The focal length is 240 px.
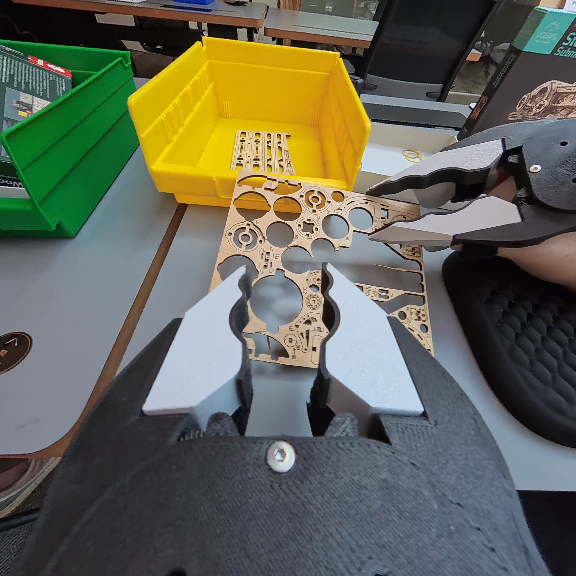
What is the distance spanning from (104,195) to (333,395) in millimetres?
367

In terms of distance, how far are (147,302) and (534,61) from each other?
2.040 feet

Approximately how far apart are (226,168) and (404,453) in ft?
1.212

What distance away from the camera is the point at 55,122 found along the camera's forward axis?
0.725 ft

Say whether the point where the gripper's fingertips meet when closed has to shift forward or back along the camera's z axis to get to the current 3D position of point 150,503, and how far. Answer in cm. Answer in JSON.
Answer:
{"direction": "back", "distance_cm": 10.9}

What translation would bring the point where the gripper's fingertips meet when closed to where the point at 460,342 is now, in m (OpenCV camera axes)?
(0.150, 0.062, 0.057)

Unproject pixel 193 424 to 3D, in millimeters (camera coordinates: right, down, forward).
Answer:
(-25, 36, 64)

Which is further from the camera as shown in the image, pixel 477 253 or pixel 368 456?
pixel 477 253

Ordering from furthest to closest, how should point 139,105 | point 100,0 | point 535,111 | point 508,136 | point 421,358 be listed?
point 100,0 > point 535,111 > point 139,105 > point 508,136 > point 421,358

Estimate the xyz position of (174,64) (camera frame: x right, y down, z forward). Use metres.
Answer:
(-0.127, -0.252, 0.272)

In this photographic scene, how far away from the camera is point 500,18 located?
320.6cm

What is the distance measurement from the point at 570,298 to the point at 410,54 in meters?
1.366

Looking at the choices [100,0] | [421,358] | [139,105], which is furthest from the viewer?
[100,0]

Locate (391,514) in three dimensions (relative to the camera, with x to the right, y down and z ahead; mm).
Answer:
(18, 40, 43)

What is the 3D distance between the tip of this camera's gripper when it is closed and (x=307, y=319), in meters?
0.055

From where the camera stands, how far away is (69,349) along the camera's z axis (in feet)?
0.615

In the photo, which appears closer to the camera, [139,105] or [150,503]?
[150,503]

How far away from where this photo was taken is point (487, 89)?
414mm

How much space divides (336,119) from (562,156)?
239 mm

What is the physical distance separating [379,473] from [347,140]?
0.299m

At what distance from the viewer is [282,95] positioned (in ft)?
1.355

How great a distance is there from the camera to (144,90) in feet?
0.721

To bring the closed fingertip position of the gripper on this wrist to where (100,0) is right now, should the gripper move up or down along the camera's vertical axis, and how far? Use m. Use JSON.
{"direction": "up", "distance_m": 1.413}

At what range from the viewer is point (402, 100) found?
0.595 m

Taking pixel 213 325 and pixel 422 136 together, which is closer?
pixel 213 325

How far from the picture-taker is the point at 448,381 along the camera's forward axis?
0.069m

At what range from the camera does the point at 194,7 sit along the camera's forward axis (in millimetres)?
1309
